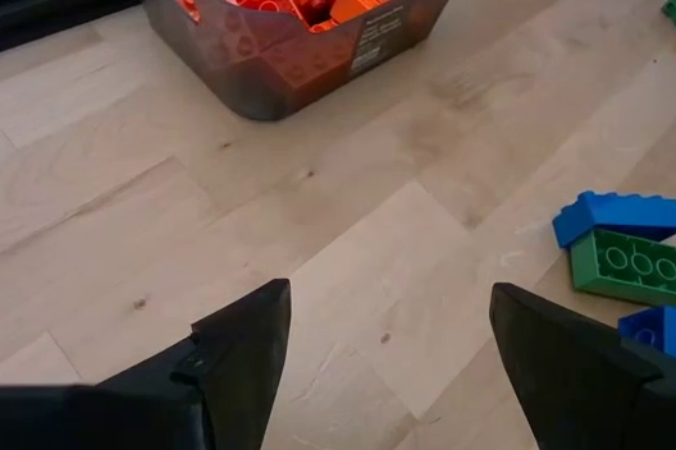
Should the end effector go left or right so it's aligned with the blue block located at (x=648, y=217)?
Right.
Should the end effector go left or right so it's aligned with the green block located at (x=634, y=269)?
Right.
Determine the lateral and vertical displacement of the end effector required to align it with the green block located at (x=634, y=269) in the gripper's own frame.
0.150 m to the right, then 0.044 m down.
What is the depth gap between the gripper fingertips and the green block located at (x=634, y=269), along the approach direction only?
0.120 m.
